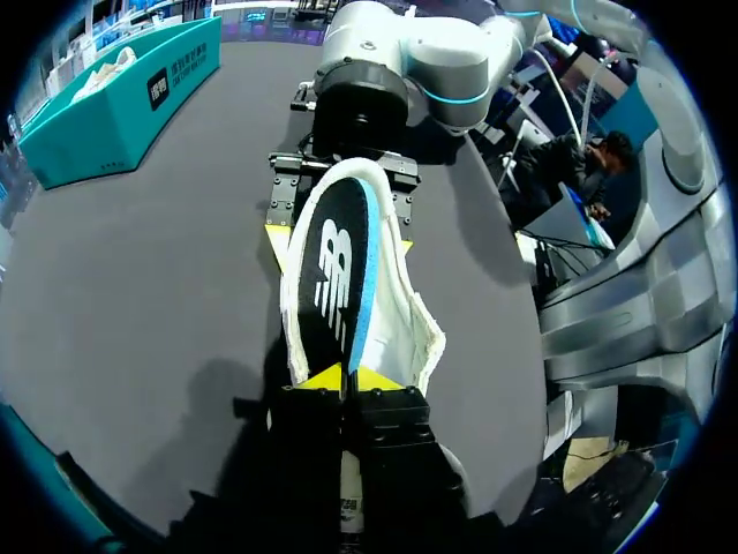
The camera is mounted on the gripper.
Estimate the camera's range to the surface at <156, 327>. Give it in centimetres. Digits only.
16.3

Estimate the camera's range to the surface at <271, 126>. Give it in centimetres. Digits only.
29.2

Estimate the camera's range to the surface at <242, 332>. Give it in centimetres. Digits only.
19.1

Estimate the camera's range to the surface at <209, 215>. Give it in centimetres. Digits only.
21.8

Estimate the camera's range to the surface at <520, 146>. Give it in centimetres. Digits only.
116.2

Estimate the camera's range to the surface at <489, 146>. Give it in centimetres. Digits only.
203.8

